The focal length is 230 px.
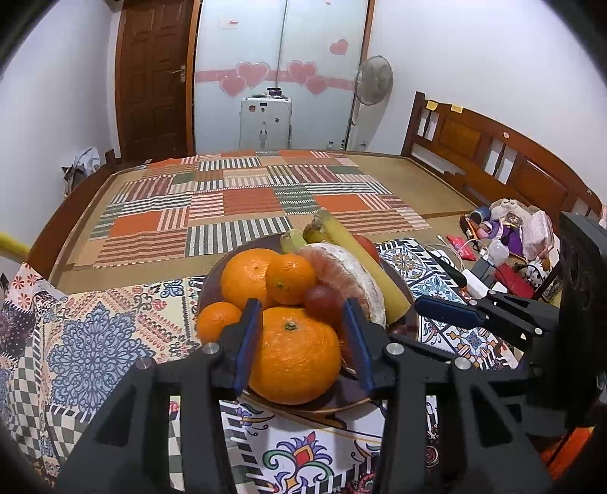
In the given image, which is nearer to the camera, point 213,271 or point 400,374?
point 400,374

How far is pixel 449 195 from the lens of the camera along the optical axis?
1067mm

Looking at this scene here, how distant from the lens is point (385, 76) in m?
1.348

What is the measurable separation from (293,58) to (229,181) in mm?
1486

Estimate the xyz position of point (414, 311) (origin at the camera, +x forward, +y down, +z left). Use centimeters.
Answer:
(19.0, 6.0, -10.0)

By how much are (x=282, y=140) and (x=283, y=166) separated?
2.321ft

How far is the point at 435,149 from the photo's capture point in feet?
4.142

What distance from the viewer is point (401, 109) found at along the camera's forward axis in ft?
4.814

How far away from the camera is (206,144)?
1751mm

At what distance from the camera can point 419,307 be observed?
0.165 metres

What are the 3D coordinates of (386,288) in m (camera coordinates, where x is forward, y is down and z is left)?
(0.171, 0.034, -0.063)

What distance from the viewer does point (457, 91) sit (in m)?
0.973

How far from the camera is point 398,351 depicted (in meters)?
0.073

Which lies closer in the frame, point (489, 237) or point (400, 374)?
point (400, 374)

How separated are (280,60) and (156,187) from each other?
1532 millimetres

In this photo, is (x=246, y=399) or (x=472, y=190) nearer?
(x=246, y=399)

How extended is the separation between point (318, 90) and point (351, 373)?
2173mm
